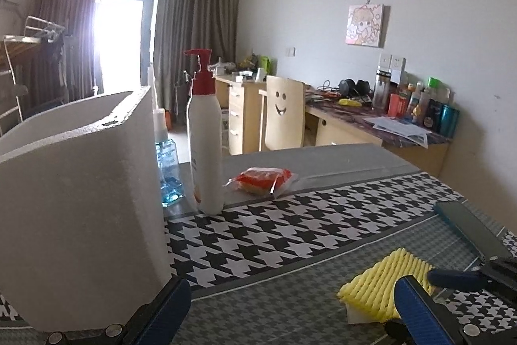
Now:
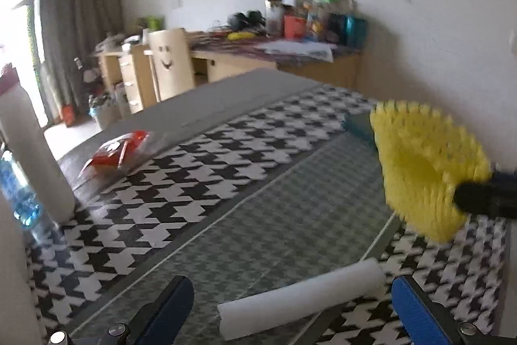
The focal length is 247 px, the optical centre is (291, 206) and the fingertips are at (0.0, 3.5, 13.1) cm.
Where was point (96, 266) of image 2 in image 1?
[246, 255]
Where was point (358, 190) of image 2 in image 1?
[438, 257]
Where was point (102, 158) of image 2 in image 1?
[252, 179]
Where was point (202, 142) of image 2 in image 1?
[333, 194]
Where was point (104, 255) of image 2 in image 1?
[254, 250]
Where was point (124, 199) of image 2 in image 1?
[272, 216]
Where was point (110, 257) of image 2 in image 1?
[260, 253]
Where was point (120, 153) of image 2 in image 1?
[272, 181]
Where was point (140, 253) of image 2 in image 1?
[288, 257]
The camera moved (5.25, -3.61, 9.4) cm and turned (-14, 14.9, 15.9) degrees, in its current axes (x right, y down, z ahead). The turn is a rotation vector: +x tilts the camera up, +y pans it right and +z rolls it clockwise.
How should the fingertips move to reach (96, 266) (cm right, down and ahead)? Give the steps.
In image 1: (246, 255)
Lens distortion: too large to triangulate
Depth by eye ≈ 14.7 cm
Right of the camera ≈ -15.6 cm
Down from the camera ≈ 4.8 cm
Offset = (right, down, depth) − fingertips = (-15.6, 4.8, 14.7) − (0.0, 3.5, 13.1) = (-15.6, 1.3, 1.6) cm
Between the fingers? no
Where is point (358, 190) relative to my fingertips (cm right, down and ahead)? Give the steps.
In image 1: (438, 257)
Lens distortion: too large to triangulate
Depth by eye ≈ 22.3 cm
Right of the camera ≈ 6.3 cm
Down from the camera ≈ -1.4 cm
Offset = (right, down, depth) − fingertips = (6.3, -1.4, 22.3) − (0.0, 3.5, 13.1) = (6.3, -4.9, 9.2) cm
Between the fingers? no
